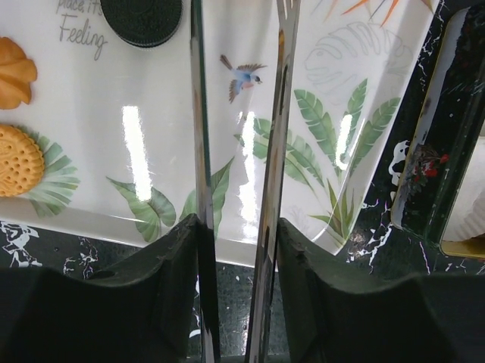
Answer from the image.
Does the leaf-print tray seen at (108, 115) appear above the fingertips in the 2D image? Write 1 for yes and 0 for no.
1
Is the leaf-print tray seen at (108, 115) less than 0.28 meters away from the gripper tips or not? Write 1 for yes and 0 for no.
1
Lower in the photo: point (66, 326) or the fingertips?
point (66, 326)
